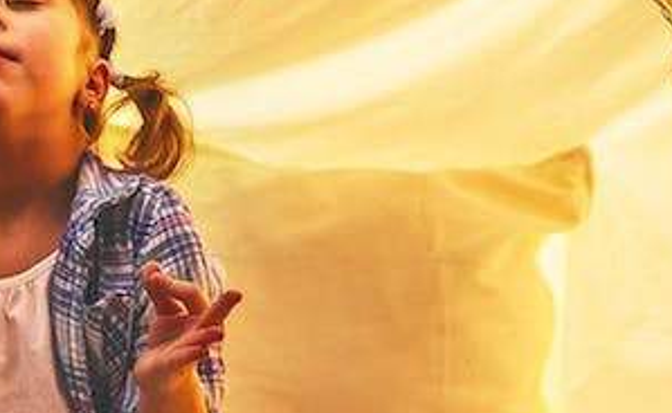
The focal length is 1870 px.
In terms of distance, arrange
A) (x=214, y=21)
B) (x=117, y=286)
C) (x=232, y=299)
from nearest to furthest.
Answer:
(x=232, y=299), (x=117, y=286), (x=214, y=21)

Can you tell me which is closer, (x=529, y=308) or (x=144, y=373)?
(x=144, y=373)

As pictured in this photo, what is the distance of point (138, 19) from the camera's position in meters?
1.92

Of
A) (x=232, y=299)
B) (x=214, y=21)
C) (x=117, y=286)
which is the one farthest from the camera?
(x=214, y=21)

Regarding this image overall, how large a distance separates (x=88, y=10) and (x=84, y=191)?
190 mm

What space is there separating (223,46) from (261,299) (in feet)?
0.87

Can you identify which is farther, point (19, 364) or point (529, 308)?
point (529, 308)

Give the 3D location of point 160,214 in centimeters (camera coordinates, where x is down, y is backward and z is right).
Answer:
(1, -155, -14)

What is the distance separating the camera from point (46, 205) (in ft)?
5.32

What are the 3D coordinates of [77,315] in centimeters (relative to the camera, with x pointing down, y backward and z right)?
(9, -152, -21)

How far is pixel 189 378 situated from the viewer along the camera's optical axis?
4.55 feet

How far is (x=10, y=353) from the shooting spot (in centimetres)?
155

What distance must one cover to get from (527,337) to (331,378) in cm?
21

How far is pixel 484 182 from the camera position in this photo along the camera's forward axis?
1.98 m

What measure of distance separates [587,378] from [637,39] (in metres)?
0.36

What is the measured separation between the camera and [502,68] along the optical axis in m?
1.96

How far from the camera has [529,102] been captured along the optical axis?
199 cm

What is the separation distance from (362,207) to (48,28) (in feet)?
1.59

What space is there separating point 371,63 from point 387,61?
2 centimetres

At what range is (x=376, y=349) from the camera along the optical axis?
1.91 meters

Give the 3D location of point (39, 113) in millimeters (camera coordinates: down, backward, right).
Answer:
(-77, -1577, -247)

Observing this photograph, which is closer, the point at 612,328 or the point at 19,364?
the point at 19,364

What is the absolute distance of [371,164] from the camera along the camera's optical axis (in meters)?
2.07
